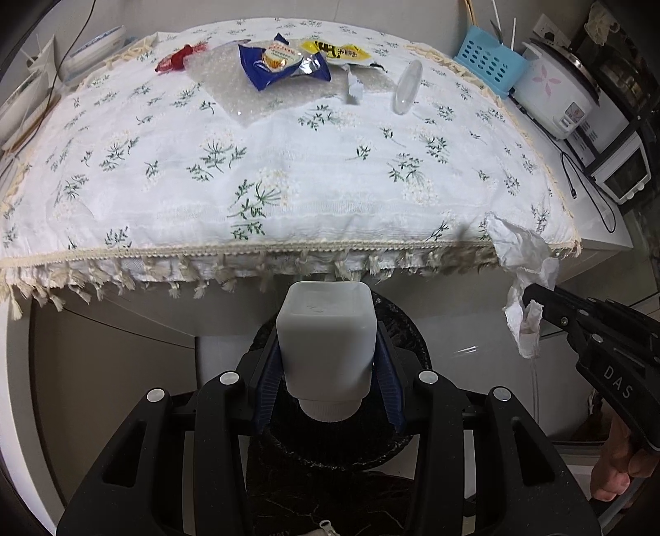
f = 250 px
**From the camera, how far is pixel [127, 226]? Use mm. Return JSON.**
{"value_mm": 137}

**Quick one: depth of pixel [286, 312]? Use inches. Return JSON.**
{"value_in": 3.9}

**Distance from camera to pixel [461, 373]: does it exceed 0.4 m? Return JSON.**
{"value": true}

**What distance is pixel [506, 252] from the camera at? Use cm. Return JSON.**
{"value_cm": 14.6}

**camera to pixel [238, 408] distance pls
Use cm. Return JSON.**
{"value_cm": 6.6}

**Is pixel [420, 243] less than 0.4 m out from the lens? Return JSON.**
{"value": true}

